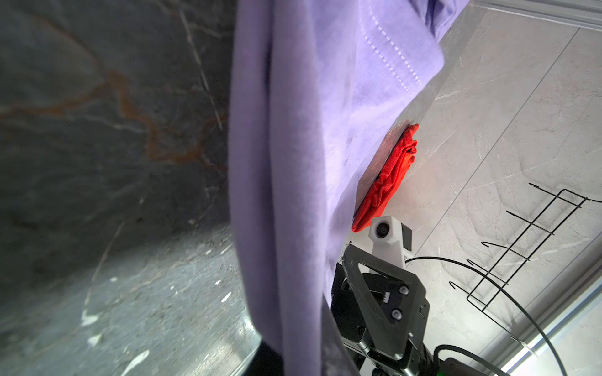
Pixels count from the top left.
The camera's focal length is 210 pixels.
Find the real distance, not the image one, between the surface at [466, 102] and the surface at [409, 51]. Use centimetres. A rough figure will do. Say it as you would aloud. Sixty-four centimetres
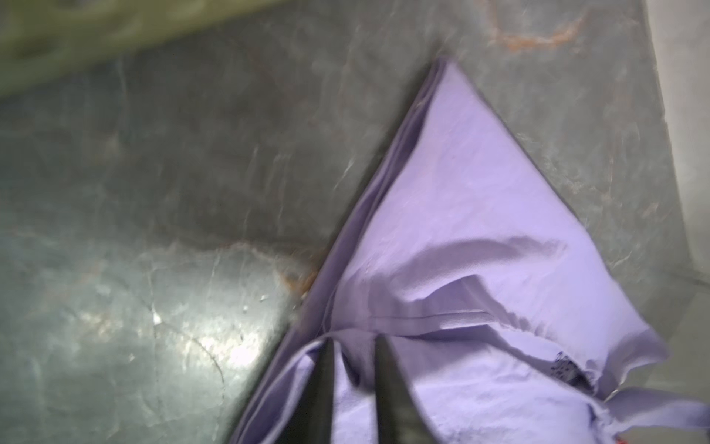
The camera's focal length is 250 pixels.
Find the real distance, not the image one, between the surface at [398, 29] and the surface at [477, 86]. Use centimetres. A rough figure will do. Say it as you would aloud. Five centimetres
